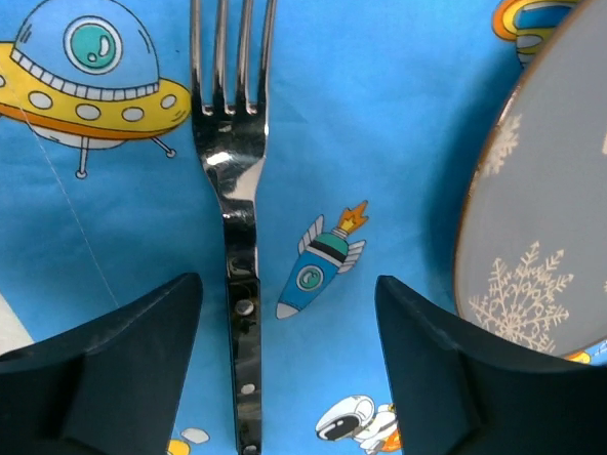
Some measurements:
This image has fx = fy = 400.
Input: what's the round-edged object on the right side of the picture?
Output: a grey plate with snowflakes
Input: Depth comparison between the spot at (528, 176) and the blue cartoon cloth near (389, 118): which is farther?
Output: Probably the spot at (528, 176).
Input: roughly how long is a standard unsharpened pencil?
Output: It's about 19 cm long.
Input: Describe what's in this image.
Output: A shiny metal fork lies on a blue space-themed cartoon cloth beside a grey plate with snowflake designs, with two black gripper fingers at the bottom.
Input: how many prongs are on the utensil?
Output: It has four prongs.
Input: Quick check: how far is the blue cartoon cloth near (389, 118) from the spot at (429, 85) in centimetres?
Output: Best guess: 1.9 cm.
